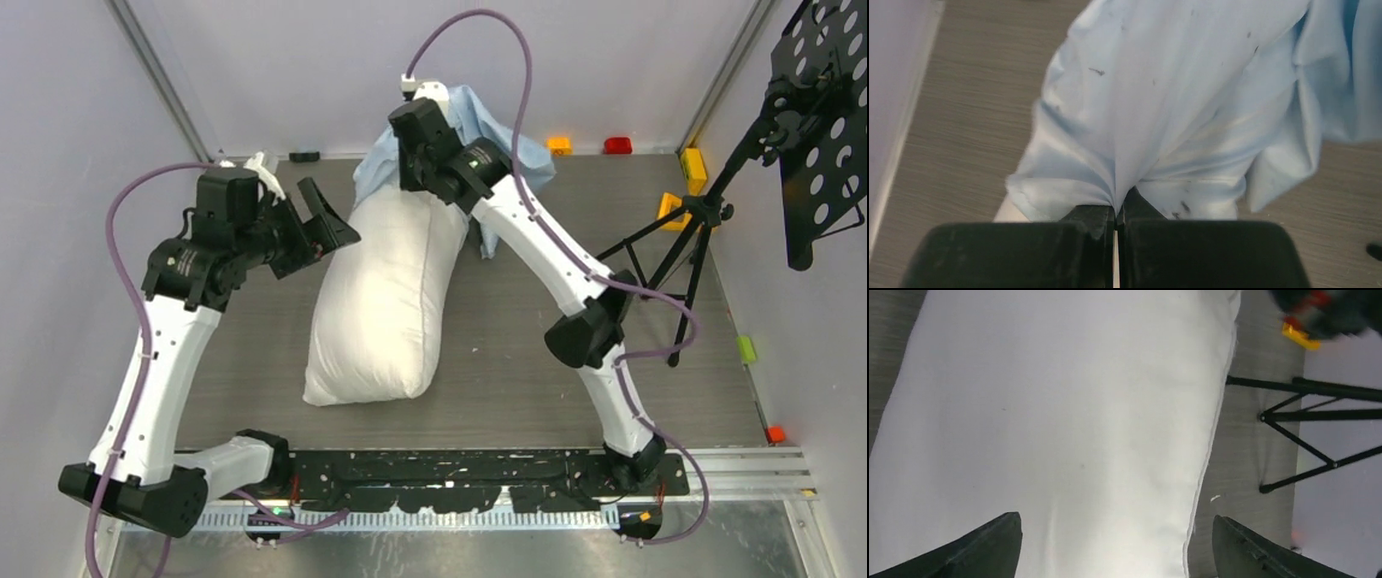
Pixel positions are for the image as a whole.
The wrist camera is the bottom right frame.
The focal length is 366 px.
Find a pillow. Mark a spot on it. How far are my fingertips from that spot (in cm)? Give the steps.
Where the fingertips would meet: pixel (1115, 517), depth: about 14.9 cm
Pillow: pixel (1059, 422), depth: about 19.9 cm
Forward = object depth - fingertip depth = 19.9 - 14.9 = 5.0 cm
Right of the fingertips: about -3.2 cm
Down from the fingertips: about -4.6 cm
Straight-line distance = sqrt(forward^2 + right^2 + down^2) = sqrt(5.0^2 + (-3.2)^2 + (-4.6)^2) = 7.5 cm
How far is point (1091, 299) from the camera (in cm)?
19.5
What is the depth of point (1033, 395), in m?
0.202
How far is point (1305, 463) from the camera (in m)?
0.834
